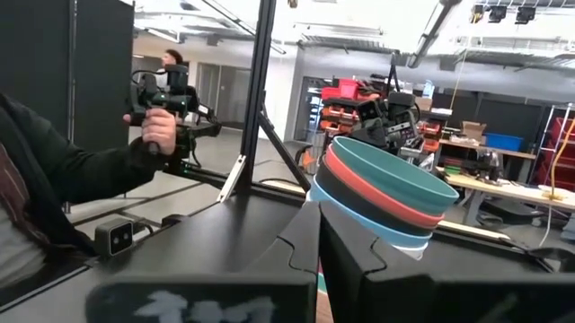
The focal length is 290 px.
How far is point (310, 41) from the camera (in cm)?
458.2
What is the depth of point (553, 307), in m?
0.036
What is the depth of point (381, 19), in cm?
394.1
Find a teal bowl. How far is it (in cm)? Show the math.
Pixel: (416, 188)
Opposite edges: (332, 145), (449, 205)
Span in pixels = sqrt((449 - 332)^2 + (205 - 145)^2) = 131 px
True span ≈ 12.7 cm
Distance = focal length * true span / span in pixels = 290 * 12.7 / 131 = 28.1 cm
